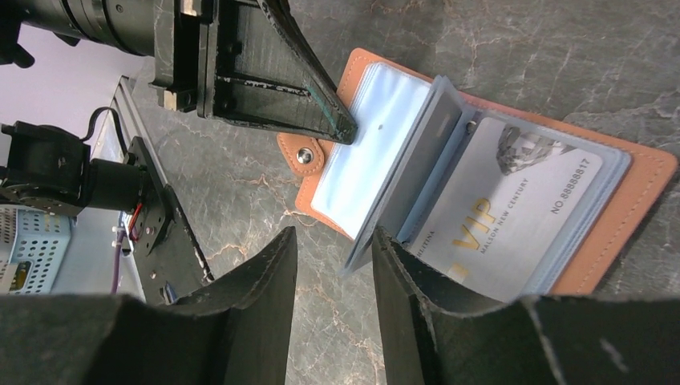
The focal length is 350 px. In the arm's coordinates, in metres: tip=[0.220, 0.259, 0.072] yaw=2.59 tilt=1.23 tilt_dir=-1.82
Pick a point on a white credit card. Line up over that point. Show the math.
White credit card: pixel (523, 176)
Where the gripper would land: (409, 243)
Error right in the image ≈ 0.066 m
Error up in the image ≈ 0.024 m
Image right, in the arm's axes = (cos(yaw), sin(yaw)) = (cos(2.59), sin(2.59)) = (-0.852, 0.524)
Image up, in the arm's axes = (-sin(yaw), cos(yaw)) = (-0.524, -0.852)
Move = error right × image right + error up × image up = 0.066 × (-0.852, 0.524) + 0.024 × (-0.524, -0.852) = (-0.069, 0.014) m
Goal = tip + move = (0.220, 0.259) + (-0.069, 0.014) = (0.151, 0.273) m
Distance to move = √((-0.069)² + 0.014²) = 0.070 m
Lined up to begin with (within 0.02 m)? 0.070 ≥ 0.02, so no
